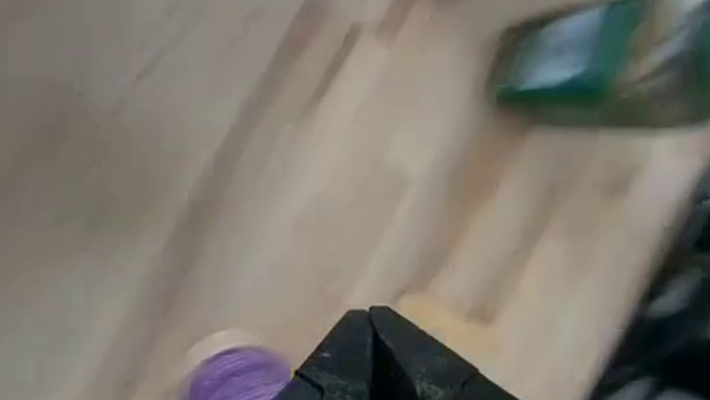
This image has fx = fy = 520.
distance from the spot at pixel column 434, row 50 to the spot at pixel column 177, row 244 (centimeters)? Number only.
14.2
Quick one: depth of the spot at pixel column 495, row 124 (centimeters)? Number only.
26.6
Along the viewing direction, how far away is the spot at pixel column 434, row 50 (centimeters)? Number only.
24.4
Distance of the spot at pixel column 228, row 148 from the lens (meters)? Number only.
0.206
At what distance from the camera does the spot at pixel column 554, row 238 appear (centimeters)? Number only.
29.6
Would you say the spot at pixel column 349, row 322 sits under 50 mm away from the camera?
no
